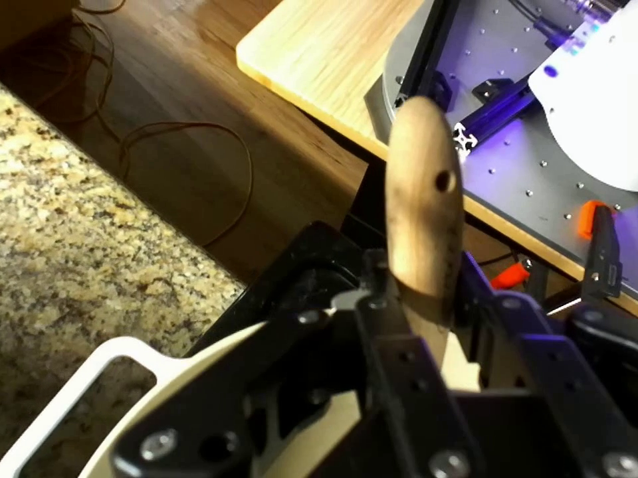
Question: How far is pixel x=518, y=183 from where the picture was taken?
Options: 75 centimeters | 45 centimeters
Answer: 45 centimeters

Question: Would pixel x=82, y=90 be more than 100 centimeters from the camera in this shot?
Options: No | Yes
Answer: Yes

Question: quick q: pixel x=64, y=143 farther from cam than pixel x=191, y=207?
Options: Yes | No
Answer: No

Question: Quick one: depth of pixel x=37, y=204?
Options: 42 centimeters | 69 centimeters
Answer: 42 centimeters

